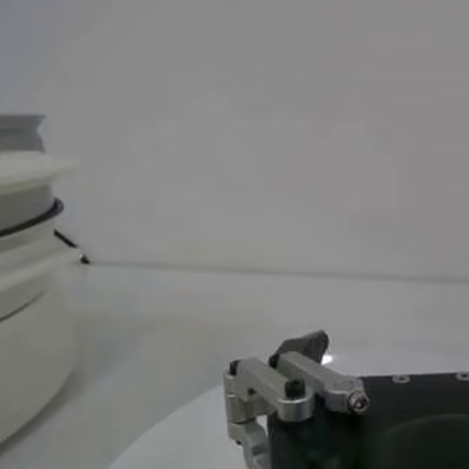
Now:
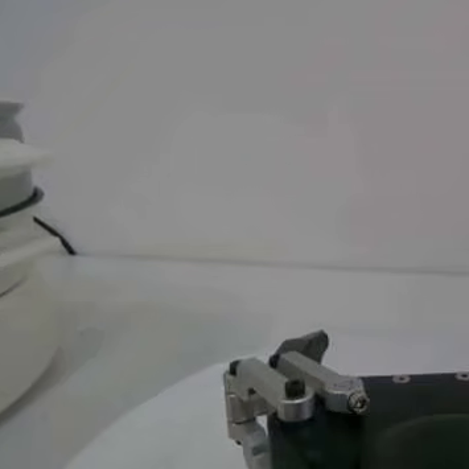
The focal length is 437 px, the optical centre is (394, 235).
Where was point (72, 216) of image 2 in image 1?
[86, 226]
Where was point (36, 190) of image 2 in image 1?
[56, 202]
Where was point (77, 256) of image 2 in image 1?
[92, 266]
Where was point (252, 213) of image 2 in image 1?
[266, 222]
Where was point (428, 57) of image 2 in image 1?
[442, 65]
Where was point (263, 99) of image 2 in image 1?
[277, 109]
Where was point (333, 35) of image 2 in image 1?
[347, 43]
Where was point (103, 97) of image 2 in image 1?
[118, 108]
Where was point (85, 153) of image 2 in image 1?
[99, 164]
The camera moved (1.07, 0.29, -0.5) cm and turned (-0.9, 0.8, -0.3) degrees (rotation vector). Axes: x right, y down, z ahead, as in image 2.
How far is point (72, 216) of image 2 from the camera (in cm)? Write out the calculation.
Match in image 1: (86, 226)
Lens distortion: too large to triangulate
Depth ≈ 63.6 cm
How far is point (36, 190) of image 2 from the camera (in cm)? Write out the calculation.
Match in image 1: (56, 202)
Lens distortion: too large to triangulate
Depth ≈ 35.1 cm
